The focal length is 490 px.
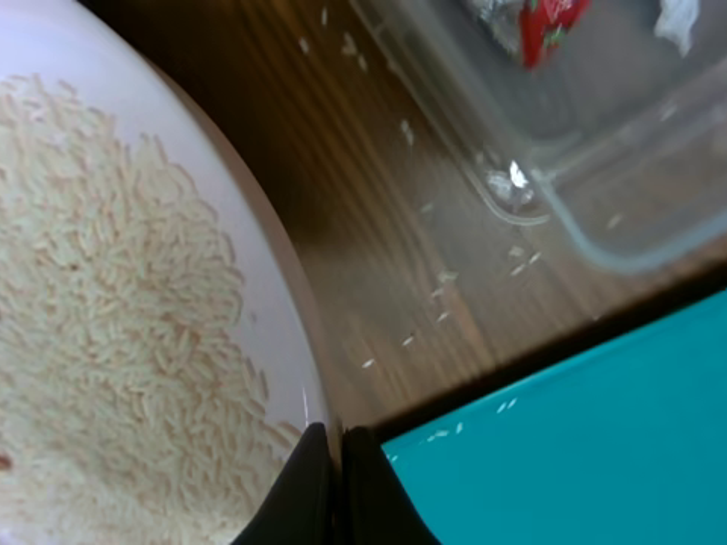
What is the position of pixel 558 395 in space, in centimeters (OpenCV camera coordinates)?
(10.6, 6.8, 27.3)

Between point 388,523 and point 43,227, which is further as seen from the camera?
point 43,227

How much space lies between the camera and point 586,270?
0.255 m

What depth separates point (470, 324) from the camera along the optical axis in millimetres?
266

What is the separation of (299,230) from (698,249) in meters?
0.200

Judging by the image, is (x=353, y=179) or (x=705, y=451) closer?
(x=353, y=179)

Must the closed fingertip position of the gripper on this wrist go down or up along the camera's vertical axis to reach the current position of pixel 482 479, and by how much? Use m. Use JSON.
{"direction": "down", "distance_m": 0.088}

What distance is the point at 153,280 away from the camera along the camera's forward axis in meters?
0.112

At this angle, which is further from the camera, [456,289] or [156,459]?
[456,289]

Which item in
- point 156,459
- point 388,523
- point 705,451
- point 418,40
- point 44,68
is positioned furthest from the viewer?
point 705,451

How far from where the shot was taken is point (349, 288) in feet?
0.861

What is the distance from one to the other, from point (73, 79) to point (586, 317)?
24.9 cm

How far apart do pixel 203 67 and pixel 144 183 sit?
0.151 metres

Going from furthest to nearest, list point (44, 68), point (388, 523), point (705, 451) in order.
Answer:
point (705, 451)
point (44, 68)
point (388, 523)

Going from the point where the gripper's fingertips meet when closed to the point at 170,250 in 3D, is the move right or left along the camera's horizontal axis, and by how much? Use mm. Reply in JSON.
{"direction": "left", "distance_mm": 38}

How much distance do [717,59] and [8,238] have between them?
277 mm

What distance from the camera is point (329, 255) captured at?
0.257 m

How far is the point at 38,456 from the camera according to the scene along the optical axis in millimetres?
127

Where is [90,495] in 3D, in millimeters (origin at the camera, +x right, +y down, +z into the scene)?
(-74, 61, 129)

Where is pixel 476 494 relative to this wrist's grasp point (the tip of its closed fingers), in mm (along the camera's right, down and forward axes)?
(72, 98, 200)

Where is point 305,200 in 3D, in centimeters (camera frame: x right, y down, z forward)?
(-3.0, -3.6, 25.0)

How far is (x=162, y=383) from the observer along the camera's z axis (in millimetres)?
118

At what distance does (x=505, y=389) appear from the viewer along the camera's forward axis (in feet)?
0.869

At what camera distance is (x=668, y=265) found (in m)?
0.254

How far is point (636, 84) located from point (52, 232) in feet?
0.783

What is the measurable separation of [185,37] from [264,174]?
0.241 ft

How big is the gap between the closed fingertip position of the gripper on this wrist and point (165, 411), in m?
0.050
